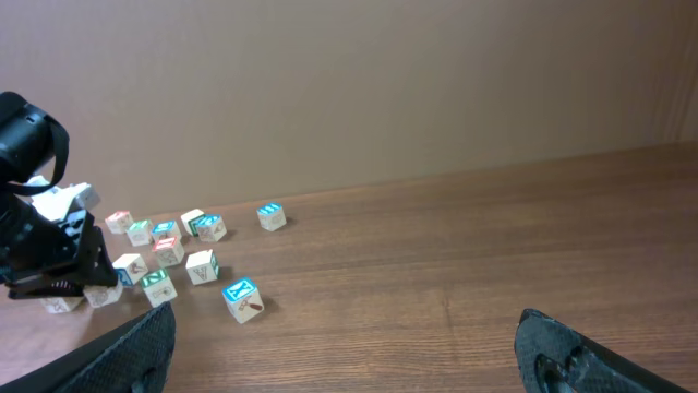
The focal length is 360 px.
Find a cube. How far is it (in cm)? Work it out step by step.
Position in the image: (241, 294)
Endpoints: (234, 284), (252, 315)
Size in the image = √((252 - 234)² + (315 - 284)²) = 36 px
Physical size ≈ 3.7 cm
Distance from the camera = focal length · physical size / size in the image = 360 · 3.7 / 36 = 37.0 cm
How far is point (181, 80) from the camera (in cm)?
57.0
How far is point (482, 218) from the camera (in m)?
0.472
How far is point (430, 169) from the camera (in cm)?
62.2
